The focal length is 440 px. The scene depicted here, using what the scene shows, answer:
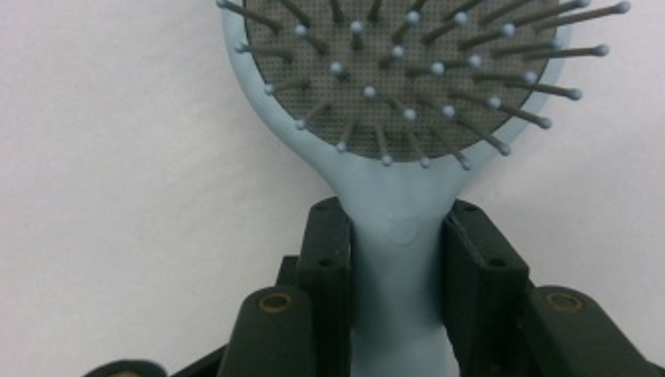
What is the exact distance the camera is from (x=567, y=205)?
0.395 feet

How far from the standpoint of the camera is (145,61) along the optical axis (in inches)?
5.00

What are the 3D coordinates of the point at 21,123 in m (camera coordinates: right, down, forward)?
(-0.089, -0.019, 0.130)

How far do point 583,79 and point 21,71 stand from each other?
0.160 m

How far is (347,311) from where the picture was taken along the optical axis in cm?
7.5

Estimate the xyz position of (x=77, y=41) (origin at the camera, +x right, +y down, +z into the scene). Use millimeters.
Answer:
(-72, -42, 128)

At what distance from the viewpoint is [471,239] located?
8.0cm

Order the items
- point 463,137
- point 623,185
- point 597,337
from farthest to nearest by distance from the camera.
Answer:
1. point 623,185
2. point 463,137
3. point 597,337

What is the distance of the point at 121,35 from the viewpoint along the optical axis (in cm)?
12.7

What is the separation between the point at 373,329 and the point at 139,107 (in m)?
0.091

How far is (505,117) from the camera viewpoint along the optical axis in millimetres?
82

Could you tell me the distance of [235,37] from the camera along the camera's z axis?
0.084 metres

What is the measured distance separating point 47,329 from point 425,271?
114 mm

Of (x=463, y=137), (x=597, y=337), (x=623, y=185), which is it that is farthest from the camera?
(x=623, y=185)

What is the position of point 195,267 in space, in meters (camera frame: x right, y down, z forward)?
(-0.040, 0.023, 0.128)

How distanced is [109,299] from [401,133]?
10.1cm

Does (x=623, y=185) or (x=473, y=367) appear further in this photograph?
(x=623, y=185)

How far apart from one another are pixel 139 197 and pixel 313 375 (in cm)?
8.8

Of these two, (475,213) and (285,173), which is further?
(285,173)

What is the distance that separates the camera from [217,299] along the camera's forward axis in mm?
127

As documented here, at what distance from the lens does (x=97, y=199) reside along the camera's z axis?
129mm
